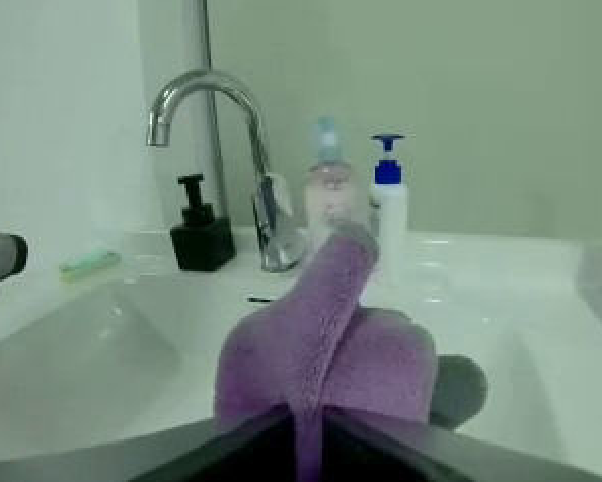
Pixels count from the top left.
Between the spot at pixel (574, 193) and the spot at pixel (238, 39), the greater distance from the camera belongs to the spot at pixel (238, 39).
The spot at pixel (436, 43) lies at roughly 472 mm from the camera.
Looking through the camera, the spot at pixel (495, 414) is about 236 mm away.
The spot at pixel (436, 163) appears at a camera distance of 540 mm.
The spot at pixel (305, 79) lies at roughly 572 mm from the camera.
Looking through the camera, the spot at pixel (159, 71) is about 522 mm away.
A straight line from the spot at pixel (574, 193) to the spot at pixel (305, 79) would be 567 mm long.
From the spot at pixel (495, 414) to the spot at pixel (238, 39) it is 759 mm.
